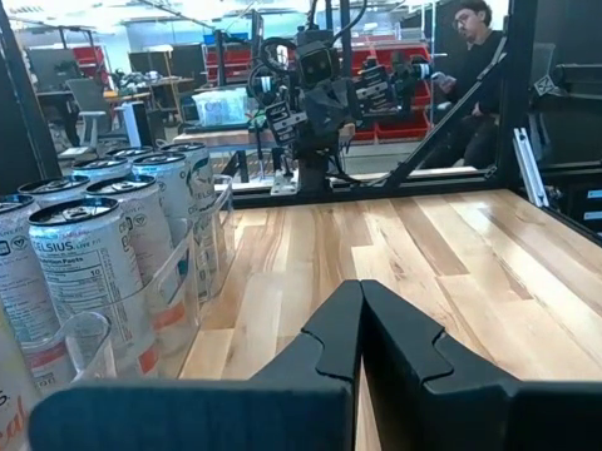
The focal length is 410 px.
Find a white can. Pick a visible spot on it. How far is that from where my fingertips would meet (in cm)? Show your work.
Where the fingertips would meet: pixel (365, 300), depth ≈ 11.0 cm
White can: pixel (164, 164), depth ≈ 41.0 cm
Ahead = object depth - fingertip depth = 41.0 - 11.0 = 30.0 cm
Right of the fingertips ≈ -17.5 cm
Down from the fingertips ≈ -8.4 cm
Total distance = sqrt(ahead^2 + right^2 + down^2) = sqrt(30.0^2 + (-17.5)^2 + (-8.4)^2) = 35.7 cm
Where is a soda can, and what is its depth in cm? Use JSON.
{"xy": [78, 231], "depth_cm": 25.0}
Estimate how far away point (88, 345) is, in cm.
27.4
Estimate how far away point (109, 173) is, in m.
0.392
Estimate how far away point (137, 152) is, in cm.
47.5
